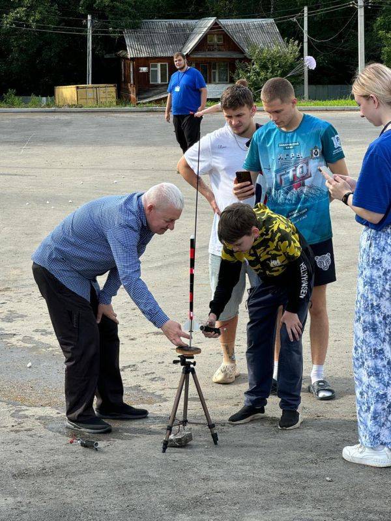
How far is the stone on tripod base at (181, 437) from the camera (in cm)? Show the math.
Edge pixels: (168, 439), (192, 438)
Real span ≈ 13.8 cm
Span in pixels = √((192 - 168)² + (439 - 438)²) = 24 px
Focal length ≈ 760 px
Distance = focal length × real span / span in pixels = 760 × 13.8 / 24 = 437.0 cm
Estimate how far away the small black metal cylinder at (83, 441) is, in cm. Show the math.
Edge pixels: (69, 439), (98, 447)
Real span ≈ 17.7 cm
Span in pixels = √((98 - 69)² + (447 - 439)²) = 30 px
Distance = focal length × real span / span in pixels = 760 × 17.7 / 30 = 448.4 cm
